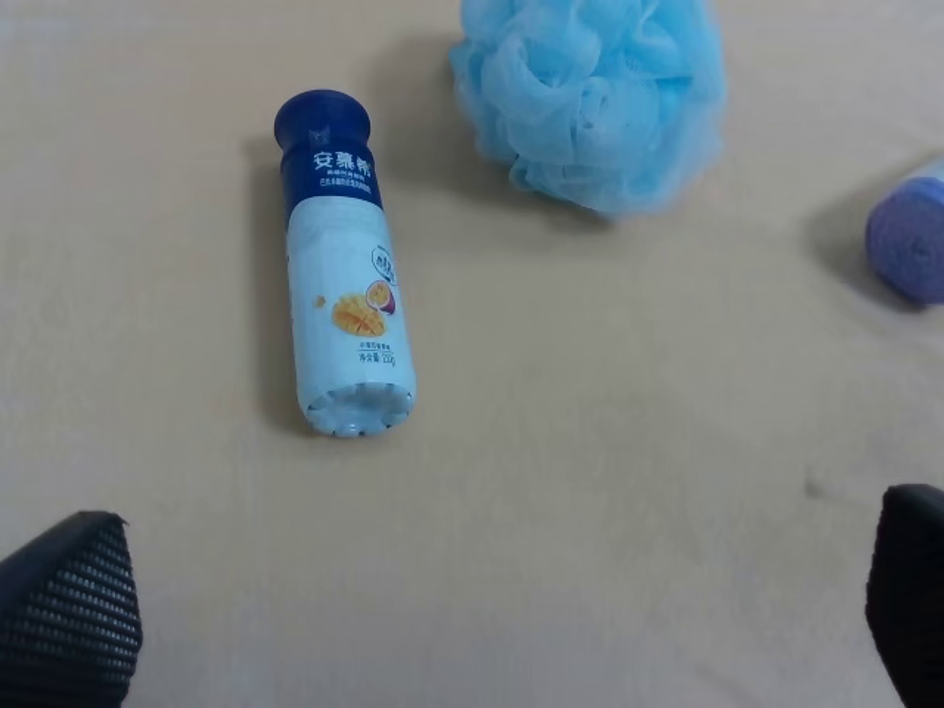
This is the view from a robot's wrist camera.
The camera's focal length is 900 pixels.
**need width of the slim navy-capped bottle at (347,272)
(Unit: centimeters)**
4.6 cm

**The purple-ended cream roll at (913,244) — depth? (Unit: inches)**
17.0 in

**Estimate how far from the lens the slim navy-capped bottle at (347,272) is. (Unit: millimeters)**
387 mm

